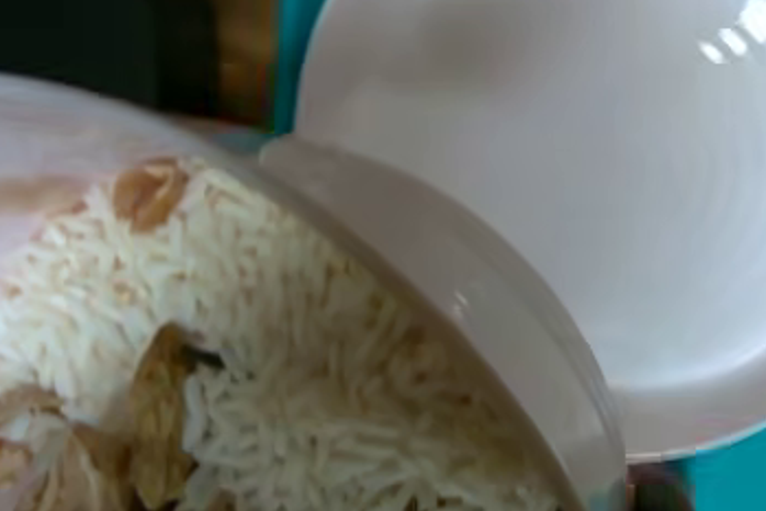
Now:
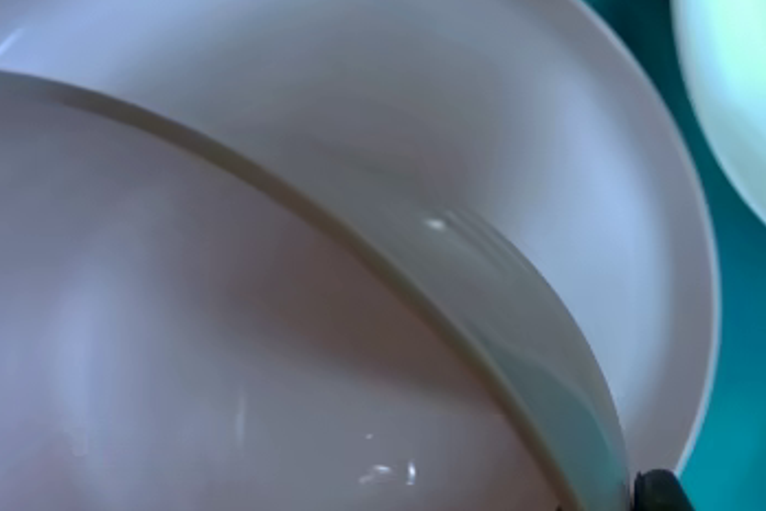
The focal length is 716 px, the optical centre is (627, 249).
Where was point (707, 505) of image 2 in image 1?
out of view
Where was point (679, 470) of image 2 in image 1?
out of view
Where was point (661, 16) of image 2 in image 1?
out of view
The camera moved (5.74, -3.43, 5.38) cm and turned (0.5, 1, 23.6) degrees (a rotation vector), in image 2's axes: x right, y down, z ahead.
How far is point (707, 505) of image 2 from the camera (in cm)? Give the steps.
Same point in image 1: out of view, so can't triangulate
Depth ≈ 20.2 cm
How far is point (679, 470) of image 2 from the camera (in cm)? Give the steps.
Same point in image 1: out of view, so can't triangulate
Depth ≈ 17.7 cm
